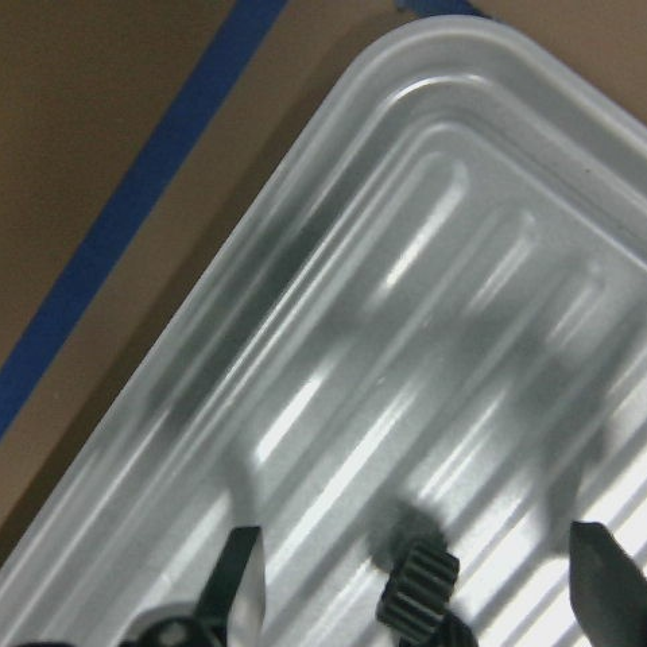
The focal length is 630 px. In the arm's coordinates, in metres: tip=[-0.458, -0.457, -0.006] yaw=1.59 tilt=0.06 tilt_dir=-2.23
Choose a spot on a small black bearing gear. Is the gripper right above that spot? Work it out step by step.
Small black bearing gear: at (419, 593)
Where the gripper would land: (414, 549)
Error right in the image ≈ 0.001 m
Error up in the image ≈ -0.004 m
Image right, in the arm's axes = (cos(yaw), sin(yaw)) = (cos(1.59), sin(1.59)) = (-0.019, 1.000)
Image up, in the arm's axes = (-sin(yaw), cos(yaw)) = (-1.000, -0.019)
Move = error right · image right + error up · image up = 0.001 · (-0.019, 1.000) + (-0.004) · (-1.000, -0.019) = (0.004, 0.001) m
Target = tip + move = (-0.458, -0.457) + (0.004, 0.001) = (-0.454, -0.456) m
Distance to move = √(0.004² + 0.001²) = 0.004 m
Lined up (within 0.02 m)? 0.004 < 0.02, so yes
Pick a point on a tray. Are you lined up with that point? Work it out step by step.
Tray: at (337, 201)
Where the gripper would land: (414, 549)
Error right in the image ≈ -0.015 m
Error up in the image ≈ 0.087 m
Image right, in the arm's axes = (cos(yaw), sin(yaw)) = (cos(1.59), sin(1.59)) = (-0.019, 1.000)
Image up, in the arm's axes = (-sin(yaw), cos(yaw)) = (-1.000, -0.019)
Move = error right · image right + error up · image up = -0.015 · (-0.019, 1.000) + 0.087 · (-1.000, -0.019) = (-0.087, -0.017) m
Target = tip + move = (-0.458, -0.457) + (-0.087, -0.017) = (-0.545, -0.474) m
Distance to move = √((-0.087)² + (-0.017)²) = 0.089 m
Lined up (within 0.02 m)? 0.089 ≥ 0.02, so no
